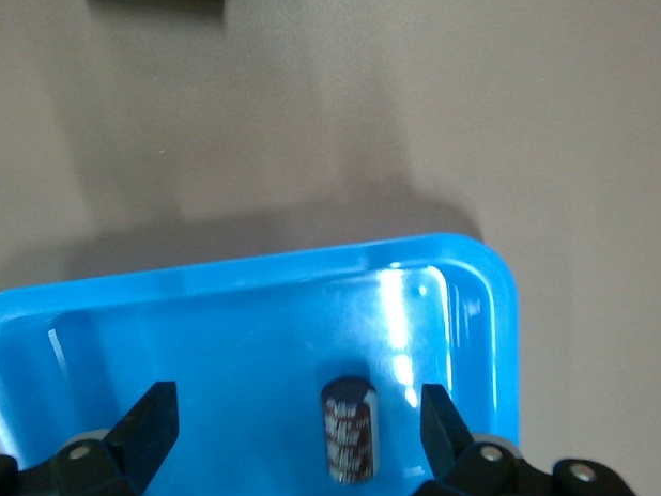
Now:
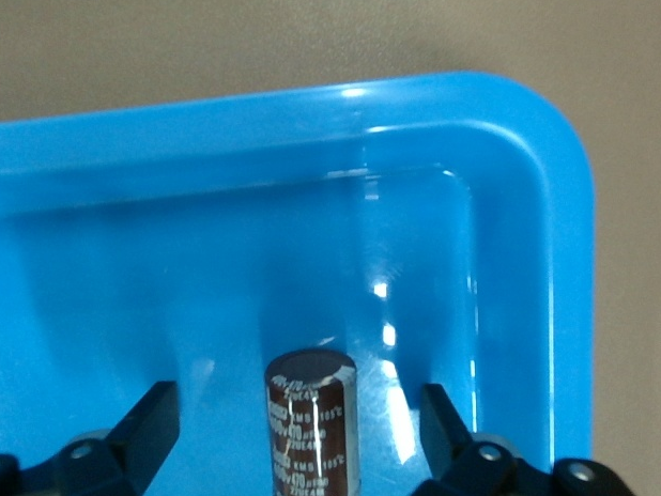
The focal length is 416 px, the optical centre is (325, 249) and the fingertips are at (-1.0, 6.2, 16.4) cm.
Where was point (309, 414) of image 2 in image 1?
[350, 422]
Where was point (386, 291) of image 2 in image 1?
[394, 339]
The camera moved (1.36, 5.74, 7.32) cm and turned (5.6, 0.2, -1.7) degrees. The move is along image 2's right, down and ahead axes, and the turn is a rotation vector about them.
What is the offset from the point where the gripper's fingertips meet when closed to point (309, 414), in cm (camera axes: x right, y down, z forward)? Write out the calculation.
In image 1: (350, 422)
Lens distortion: small
With the camera's turn undone = (350, 422) rotated by (-5.6, -0.2, 1.7) degrees = (344, 473)
Disparity in y = 473 − 414 = 59 px
Pixels from centre = 473 − 249 = 224 px
Depth = (focal length × move down − pixels from centre × move ahead) ÷ disparity = (416 × 5.74 − 224 × 7.32) ÷ 59 = (2387.84 − 1639.68) ÷ 59 = 748.16 ÷ 59 = 12.7 cm
Right of the camera = (x − centre x) × depth ÷ focal length = (309 − 325) × 12.7 ÷ 416 = -0.5 cm
Down from the camera = (y − centre y) × depth ÷ focal length = (414 − 249) × 12.7 ÷ 416 = 5.0 cm
From the fingertips = (right, down, depth) − fingertips = (-0.5, 5.0, 12.7) − (-1.0, 6.2, 16.4) = (0.5, -1.2, -3.7) cm
Is that point where the fingertips would close? maybe
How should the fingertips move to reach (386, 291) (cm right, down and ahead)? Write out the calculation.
In image 1: (394, 339)
Lens distortion: small
With the camera's turn undone = (394, 339) rotated by (-5.6, -0.2, 1.7) degrees = (391, 385)
Disparity in y = 385 − 291 = 94 px
Pixels from centre = 385 − 249 = 136 px
Depth = (focal length × move down − pixels from centre × move ahead) ÷ disparity = (416 × 5.74 − 136 × 7.32) ÷ 94 = (2387.84 − 995.52) ÷ 94 = 1392.32 ÷ 94 = 14.8 cm
Right of the camera = (x − centre x) × depth ÷ focal length = (386 − 325) × 14.8 ÷ 416 = 2.2 cm
Down from the camera = (y − centre y) × depth ÷ focal length = (291 − 249) × 14.8 ÷ 416 = 1.5 cm
From the fingertips = (right, down, depth) − fingertips = (2.2, 1.5, 14.8) − (-1.0, 6.2, 16.4) = (3.2, -4.7, -1.6) cm
Is that point where the fingertips would close? no
